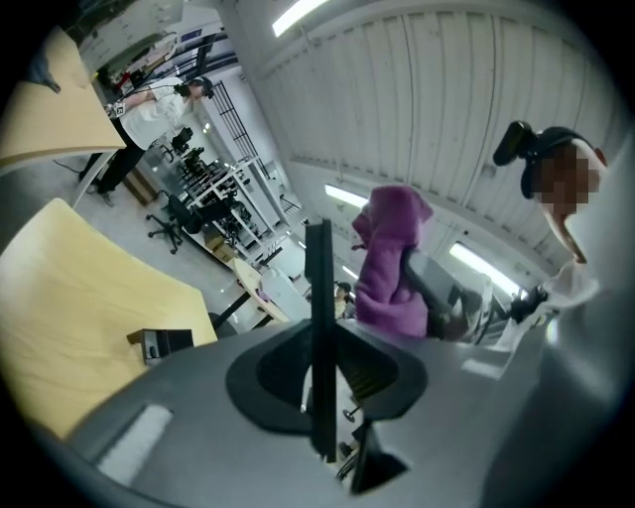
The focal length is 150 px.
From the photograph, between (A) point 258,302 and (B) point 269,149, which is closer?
(A) point 258,302

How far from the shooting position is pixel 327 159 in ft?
8.034

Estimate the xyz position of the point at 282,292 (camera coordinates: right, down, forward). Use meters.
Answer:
(-0.359, 0.427, 1.437)

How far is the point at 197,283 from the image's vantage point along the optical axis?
1768mm

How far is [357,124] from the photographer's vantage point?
1.559m

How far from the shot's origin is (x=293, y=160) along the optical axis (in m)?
3.034

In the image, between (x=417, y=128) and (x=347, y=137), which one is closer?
(x=417, y=128)

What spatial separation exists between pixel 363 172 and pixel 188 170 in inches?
212.94

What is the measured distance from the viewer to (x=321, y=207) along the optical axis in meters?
3.921

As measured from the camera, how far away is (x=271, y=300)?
1.403 m

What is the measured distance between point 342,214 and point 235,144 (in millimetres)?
7220

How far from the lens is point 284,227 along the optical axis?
392.0 cm

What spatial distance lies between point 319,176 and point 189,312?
3.131 metres

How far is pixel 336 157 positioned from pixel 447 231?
1.957 metres

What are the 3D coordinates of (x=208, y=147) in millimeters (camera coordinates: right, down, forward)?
(-5457, -5095, 5630)

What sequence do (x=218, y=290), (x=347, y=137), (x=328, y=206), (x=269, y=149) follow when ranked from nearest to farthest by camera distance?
1. (x=347, y=137)
2. (x=218, y=290)
3. (x=328, y=206)
4. (x=269, y=149)

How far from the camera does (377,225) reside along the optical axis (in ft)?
0.427

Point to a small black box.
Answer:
(158, 344)
